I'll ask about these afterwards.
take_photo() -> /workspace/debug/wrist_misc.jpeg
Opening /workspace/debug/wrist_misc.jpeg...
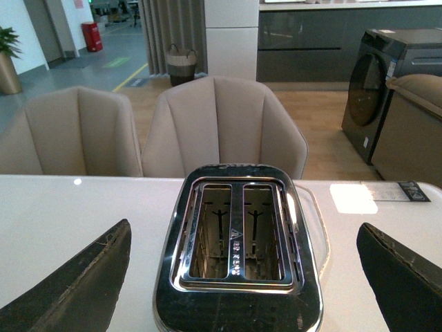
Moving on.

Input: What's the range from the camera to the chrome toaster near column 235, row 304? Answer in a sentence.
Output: Its depth is about 23.0 centimeters.
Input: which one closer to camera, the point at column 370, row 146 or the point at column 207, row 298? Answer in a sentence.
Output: That's the point at column 207, row 298.
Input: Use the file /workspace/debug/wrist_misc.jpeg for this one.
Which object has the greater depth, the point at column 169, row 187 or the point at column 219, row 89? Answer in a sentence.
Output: The point at column 219, row 89, it's more distant.
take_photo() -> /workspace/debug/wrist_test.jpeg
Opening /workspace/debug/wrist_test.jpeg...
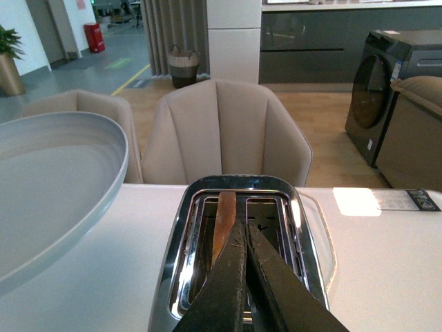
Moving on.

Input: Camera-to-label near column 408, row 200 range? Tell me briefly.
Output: Somewhere near 62.4 centimeters.
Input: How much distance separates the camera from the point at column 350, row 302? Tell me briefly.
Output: Close to 43.0 centimeters.
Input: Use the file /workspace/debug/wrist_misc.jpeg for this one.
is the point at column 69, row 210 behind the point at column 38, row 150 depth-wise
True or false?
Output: False
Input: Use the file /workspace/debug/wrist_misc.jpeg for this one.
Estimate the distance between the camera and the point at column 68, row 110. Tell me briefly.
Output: Approximately 84.4 centimeters.
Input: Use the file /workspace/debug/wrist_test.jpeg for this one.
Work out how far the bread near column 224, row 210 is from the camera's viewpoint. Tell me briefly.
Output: Depth: 28.7 centimeters.
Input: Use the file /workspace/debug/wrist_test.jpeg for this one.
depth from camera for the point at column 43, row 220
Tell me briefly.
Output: 20.8 centimeters or so.
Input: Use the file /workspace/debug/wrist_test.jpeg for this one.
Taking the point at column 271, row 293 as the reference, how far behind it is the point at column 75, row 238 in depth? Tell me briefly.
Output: 9.1 centimeters more distance.
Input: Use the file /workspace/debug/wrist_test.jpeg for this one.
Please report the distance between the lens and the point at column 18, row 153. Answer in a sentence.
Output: I'd say 26.1 centimeters.
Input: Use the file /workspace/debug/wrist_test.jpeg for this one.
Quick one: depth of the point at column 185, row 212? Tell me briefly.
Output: About 33.7 centimeters from the camera.
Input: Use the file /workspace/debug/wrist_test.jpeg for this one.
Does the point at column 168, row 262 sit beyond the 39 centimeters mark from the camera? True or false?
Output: False
